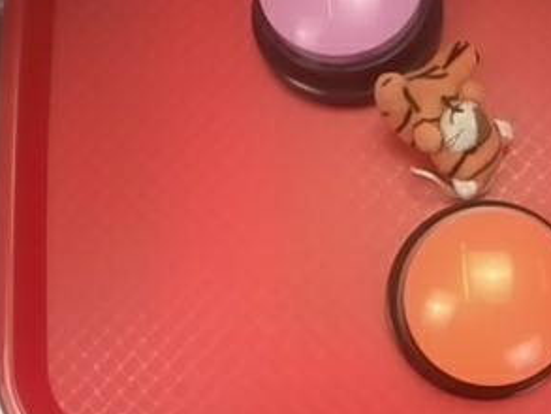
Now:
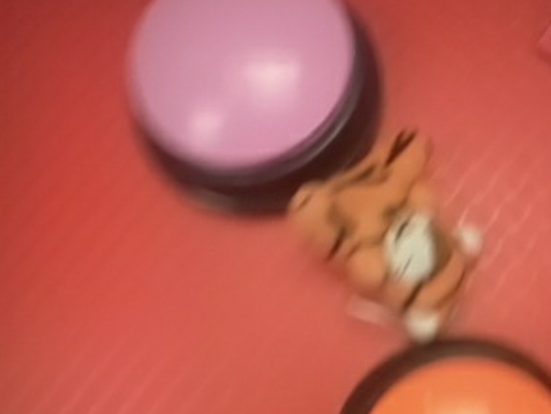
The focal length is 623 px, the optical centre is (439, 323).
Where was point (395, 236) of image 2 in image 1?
[450, 115]
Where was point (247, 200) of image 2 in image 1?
[337, 91]
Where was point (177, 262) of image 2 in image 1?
[279, 136]
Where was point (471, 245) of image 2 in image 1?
[505, 135]
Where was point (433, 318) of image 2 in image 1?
[474, 186]
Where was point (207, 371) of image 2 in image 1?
[297, 219]
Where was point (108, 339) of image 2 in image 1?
[223, 190]
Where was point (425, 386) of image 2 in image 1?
[465, 223]
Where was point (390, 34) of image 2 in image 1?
out of view
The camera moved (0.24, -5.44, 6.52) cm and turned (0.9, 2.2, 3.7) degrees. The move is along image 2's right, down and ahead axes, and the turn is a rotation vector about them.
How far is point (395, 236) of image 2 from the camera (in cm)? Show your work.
Same point in image 1: (450, 115)
Lens distortion: small
Without the rotation = (450, 115) rotated by (-0.9, -2.2, -3.7) degrees = (413, 126)
Disparity in y = 126 − 236 = -110 px
Pixels from centre = 126 − 323 = -197 px
Depth = (focal length × move down − pixels from centre × move ahead) ÷ disparity = (623 × (-5.44) − (-197) × 6.52) ÷ (-110) = (-3389.12 − (-1284.44)) ÷ (-110) = -2104.68 ÷ (-110) = 19.1 cm
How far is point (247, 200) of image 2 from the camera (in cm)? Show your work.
Same point in image 1: (337, 91)
Lens distortion: small
Without the rotation = (337, 91) rotated by (-0.9, -2.2, -3.7) degrees = (298, 108)
Disparity in y = 108 − 200 = -92 px
Pixels from centre = 108 − 323 = -215 px
Depth = (focal length × move down − pixels from centre × move ahead) ÷ disparity = (623 × (-5.44) − (-215) × 6.52) ÷ (-92) = (-3389.12 − (-1401.8)) ÷ (-92) = -1987.32 ÷ (-92) = 21.6 cm
